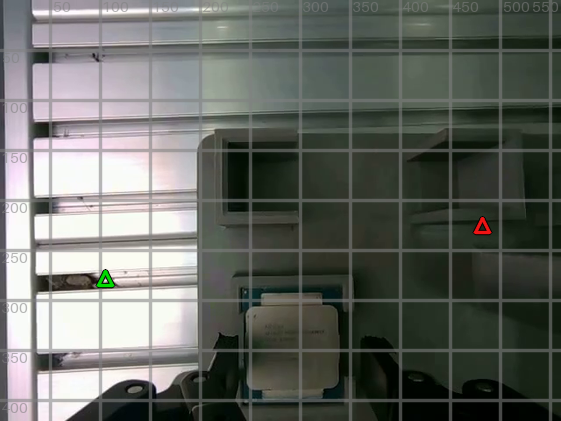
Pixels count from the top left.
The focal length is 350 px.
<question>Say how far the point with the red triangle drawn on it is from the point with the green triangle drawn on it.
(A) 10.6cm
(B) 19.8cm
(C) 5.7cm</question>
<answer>B</answer>
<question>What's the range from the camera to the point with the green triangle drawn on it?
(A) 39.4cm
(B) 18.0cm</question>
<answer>B</answer>
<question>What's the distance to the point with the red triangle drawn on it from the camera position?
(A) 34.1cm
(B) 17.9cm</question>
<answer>B</answer>
